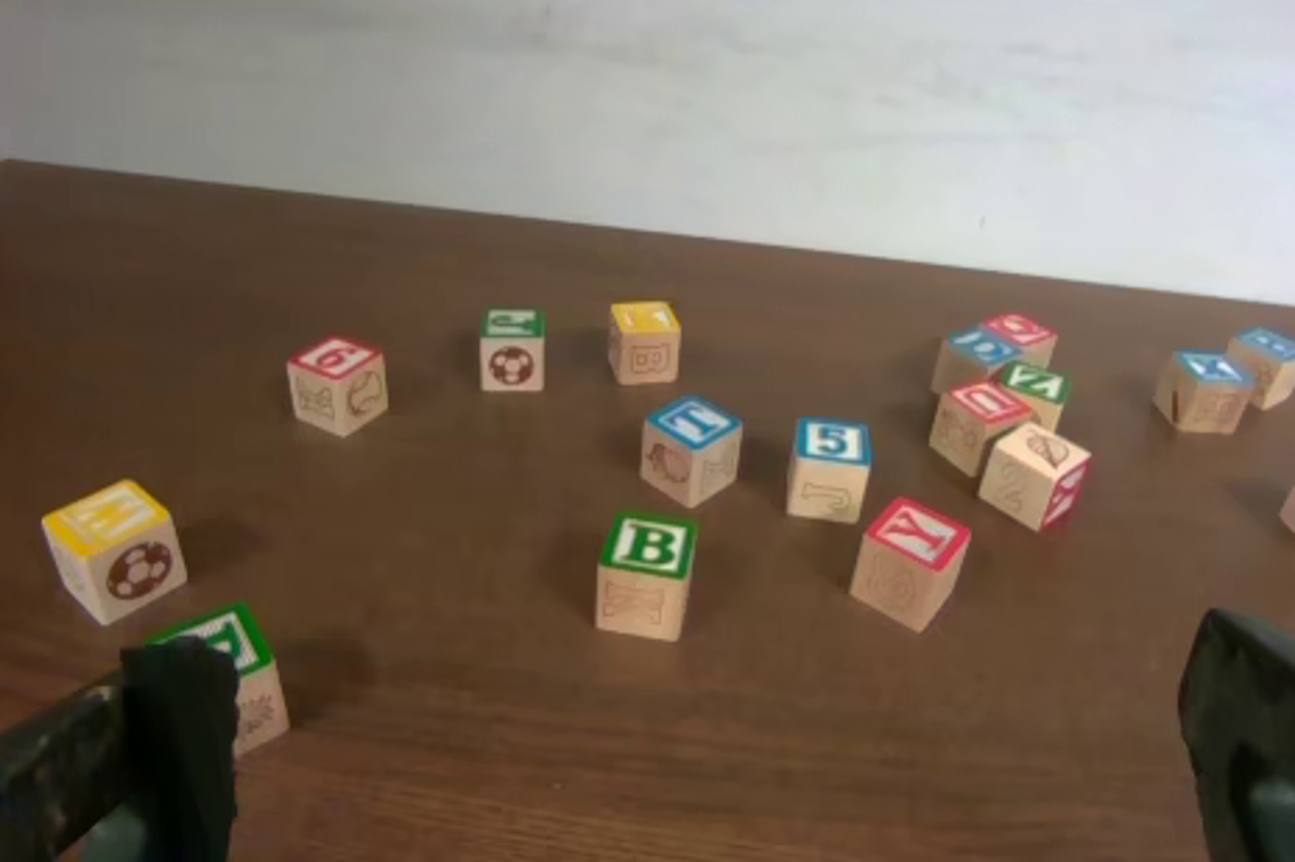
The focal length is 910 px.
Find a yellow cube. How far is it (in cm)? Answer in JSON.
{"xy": [113, 548], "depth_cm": 29.7}
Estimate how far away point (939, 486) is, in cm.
40.8
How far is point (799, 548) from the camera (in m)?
0.366
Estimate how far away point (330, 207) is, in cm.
62.7
